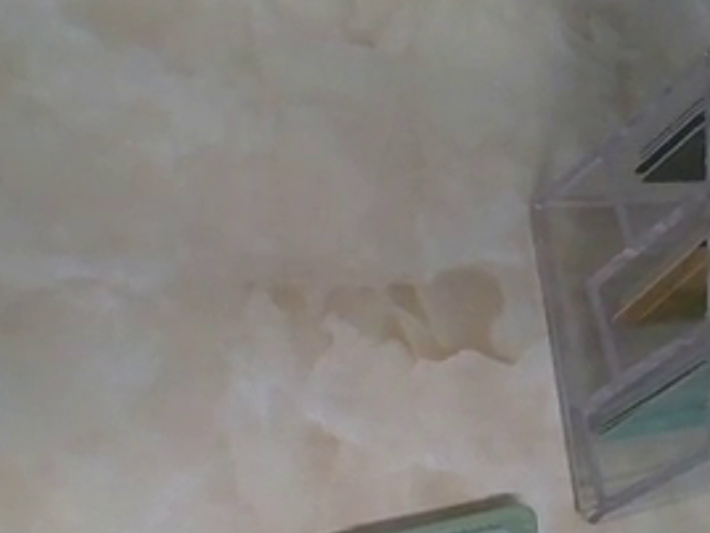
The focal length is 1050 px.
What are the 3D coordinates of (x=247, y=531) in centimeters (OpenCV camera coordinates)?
(-2.5, 6.2, 24.0)

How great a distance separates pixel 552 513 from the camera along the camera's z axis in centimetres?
29.5

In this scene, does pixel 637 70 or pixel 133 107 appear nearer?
pixel 133 107

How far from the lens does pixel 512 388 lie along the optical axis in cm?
29.5

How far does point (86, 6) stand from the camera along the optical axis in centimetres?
24.4

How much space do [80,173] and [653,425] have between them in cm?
18.9

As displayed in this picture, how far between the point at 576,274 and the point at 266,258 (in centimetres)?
10.6

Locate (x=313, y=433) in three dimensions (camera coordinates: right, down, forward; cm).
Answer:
(-1.0, 4.1, 25.5)

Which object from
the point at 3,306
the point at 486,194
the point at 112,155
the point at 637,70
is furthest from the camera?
the point at 637,70

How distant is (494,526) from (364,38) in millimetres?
135

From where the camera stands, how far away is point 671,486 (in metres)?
0.325

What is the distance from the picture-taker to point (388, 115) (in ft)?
0.950

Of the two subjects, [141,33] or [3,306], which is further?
[141,33]

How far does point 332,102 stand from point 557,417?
0.361 ft

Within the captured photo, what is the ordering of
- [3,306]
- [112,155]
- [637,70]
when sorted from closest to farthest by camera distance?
[3,306]
[112,155]
[637,70]

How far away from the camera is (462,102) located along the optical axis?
1.002 feet

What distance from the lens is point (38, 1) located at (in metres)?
0.238

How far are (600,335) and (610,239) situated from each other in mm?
33

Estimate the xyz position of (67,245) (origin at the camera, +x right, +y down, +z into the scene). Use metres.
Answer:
(-0.063, -0.005, 0.229)

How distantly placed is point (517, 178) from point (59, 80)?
13.7 centimetres

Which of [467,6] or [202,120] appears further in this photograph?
[467,6]

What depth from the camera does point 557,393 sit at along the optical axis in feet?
1.001

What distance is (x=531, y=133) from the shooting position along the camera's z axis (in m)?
0.319
